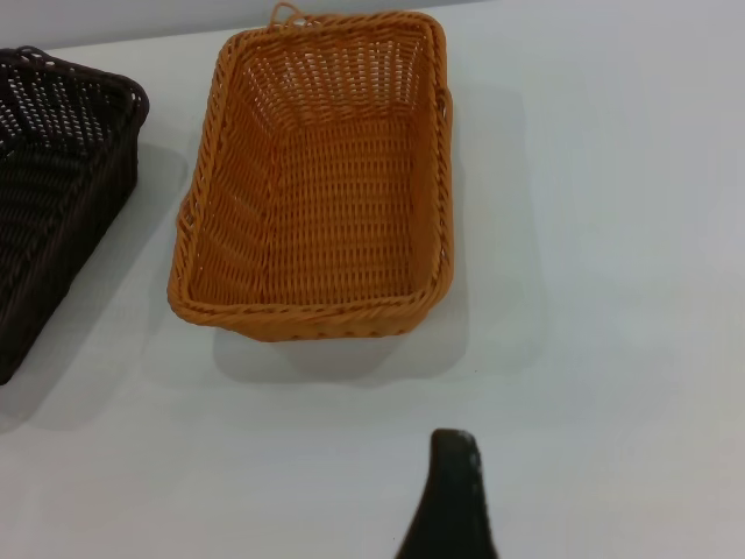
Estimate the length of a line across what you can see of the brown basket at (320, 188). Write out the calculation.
Actual span ≈ 18.8 cm
Edge pixels: (193, 175), (451, 175)
Span in pixels = 451 - 193 = 258 px
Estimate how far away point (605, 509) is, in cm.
43.9
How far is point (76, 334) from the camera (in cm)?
56.1
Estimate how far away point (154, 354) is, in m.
0.541
